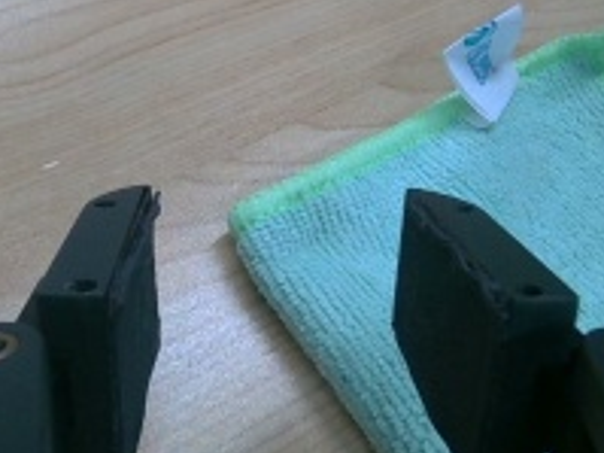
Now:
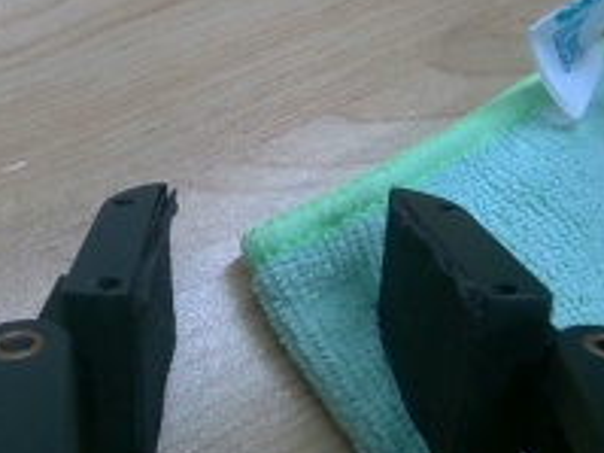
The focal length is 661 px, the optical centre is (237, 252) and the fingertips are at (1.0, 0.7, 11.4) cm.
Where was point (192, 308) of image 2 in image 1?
[188, 273]
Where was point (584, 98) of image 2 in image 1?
[499, 106]
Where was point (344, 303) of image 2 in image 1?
[308, 259]
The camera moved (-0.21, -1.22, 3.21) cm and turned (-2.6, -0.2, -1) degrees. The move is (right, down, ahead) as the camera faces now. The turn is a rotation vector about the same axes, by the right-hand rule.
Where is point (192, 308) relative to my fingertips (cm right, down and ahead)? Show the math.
In image 1: (188, 273)
Lens distortion: small
With the camera's turn undone = (188, 273) rotated by (2.6, 0.2, 1) degrees = (190, 242)
Parallax in y = 242 - 308 = -66 px
Pixels from centre = 242 - 252 = -10 px
Depth = (focal length * move down - pixels from centre * move ahead) / parallax = (661 * (-1.22) - (-10) * 3.21) / (-66) = (-806.42 - (-32.1)) / (-66) = -774.32 / (-66) = 11.7 cm
Right of the camera = (x - centre x) * depth / focal length = (192 - 237) * 11.7 / 661 = -0.8 cm
Down from the camera = (y - centre y) * depth / focal length = (308 - 252) * 11.7 / 661 = 1.0 cm
From the fingertips = (right, down, depth) - fingertips = (-0.8, 1.0, 11.7) - (1.0, 0.7, 11.4) = (-1.8, 0.3, 0.3) cm
Between the fingers? yes
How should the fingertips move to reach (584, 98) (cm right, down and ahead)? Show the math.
In image 1: (499, 106)
Lens distortion: small
With the camera's turn undone = (499, 106) rotated by (2.6, 0.2, 1) degrees = (507, 79)
Parallax in x = 507 - 584 = -77 px
Pixels from centre = 507 - 237 = 270 px
Depth = (focal length * move right - pixels from centre * move ahead) / parallax = (661 * (-0.21) - 270 * 3.21) / (-77) = (-138.81 - 866.7) / (-77) = -1005.51 / (-77) = 13.1 cm
Right of the camera = (x - centre x) * depth / focal length = (584 - 237) * 13.1 / 661 = 6.9 cm
Down from the camera = (y - centre y) * depth / focal length = (98 - 252) * 13.1 / 661 = -3.1 cm
From the fingertips = (right, down, depth) - fingertips = (6.9, -3.1, 13.1) - (1.0, 0.7, 11.4) = (5.9, -3.8, 1.7) cm
Between the fingers? no
